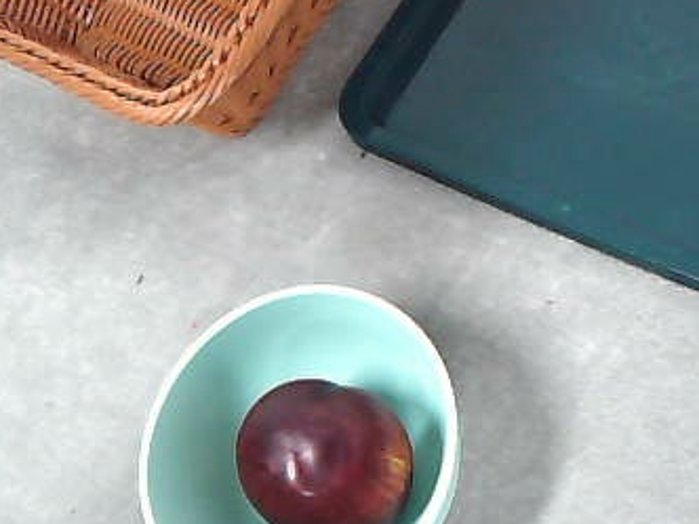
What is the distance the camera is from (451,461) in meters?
0.309

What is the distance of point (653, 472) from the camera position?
331mm

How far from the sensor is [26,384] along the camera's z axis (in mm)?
455

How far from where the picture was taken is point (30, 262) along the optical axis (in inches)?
19.28

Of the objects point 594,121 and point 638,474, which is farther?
point 594,121

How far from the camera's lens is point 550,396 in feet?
1.174

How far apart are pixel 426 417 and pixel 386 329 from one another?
39 mm

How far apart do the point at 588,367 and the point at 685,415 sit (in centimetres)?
3.9

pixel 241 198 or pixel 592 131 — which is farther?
pixel 241 198

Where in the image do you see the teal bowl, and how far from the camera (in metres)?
(192, 493), 0.354 metres

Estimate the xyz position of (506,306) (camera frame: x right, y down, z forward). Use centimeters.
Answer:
(6.3, 1.8, 38.2)

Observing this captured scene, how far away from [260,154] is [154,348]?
0.350ft

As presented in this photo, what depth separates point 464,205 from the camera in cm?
41.1

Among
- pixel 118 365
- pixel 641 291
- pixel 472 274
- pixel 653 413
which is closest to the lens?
pixel 653 413

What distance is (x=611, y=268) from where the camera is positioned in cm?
37.2

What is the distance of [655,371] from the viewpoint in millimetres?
347

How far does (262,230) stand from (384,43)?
108 millimetres

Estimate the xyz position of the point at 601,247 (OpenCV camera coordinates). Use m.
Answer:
(0.099, -0.006, 0.374)
